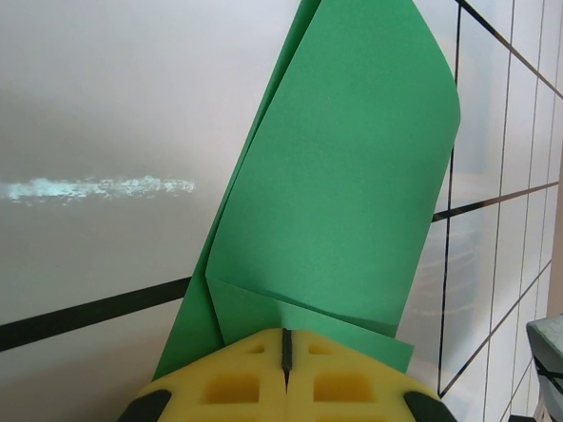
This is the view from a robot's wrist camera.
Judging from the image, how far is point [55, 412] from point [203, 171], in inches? They're about 1.9 inches apart.
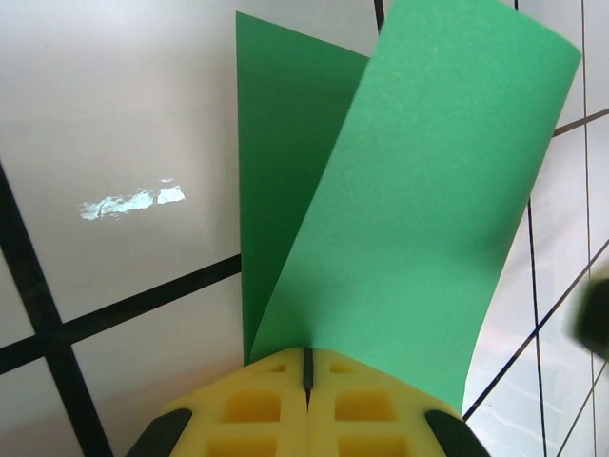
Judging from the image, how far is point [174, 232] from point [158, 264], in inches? They're about 0.3 inches apart.
